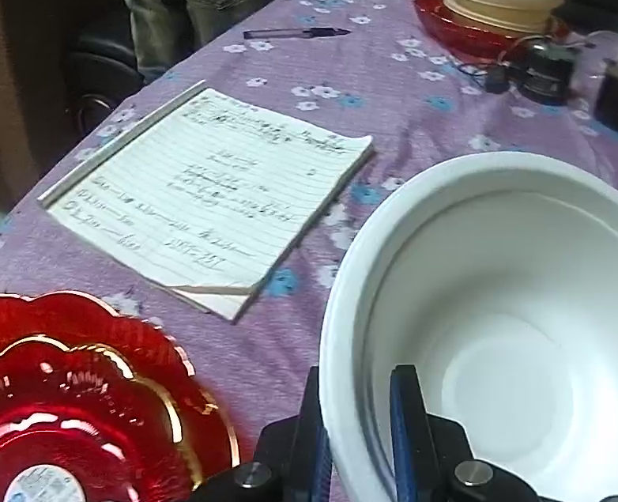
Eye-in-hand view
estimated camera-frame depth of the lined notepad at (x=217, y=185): 33.0 cm
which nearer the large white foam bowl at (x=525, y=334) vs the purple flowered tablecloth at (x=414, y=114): the large white foam bowl
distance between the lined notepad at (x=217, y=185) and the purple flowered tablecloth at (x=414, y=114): 18.8 cm
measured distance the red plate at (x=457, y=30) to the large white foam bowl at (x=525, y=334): 43.7 cm
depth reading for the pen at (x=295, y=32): 54.0 cm
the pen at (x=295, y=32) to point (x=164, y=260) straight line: 37.6 cm
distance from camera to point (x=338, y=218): 31.2 cm
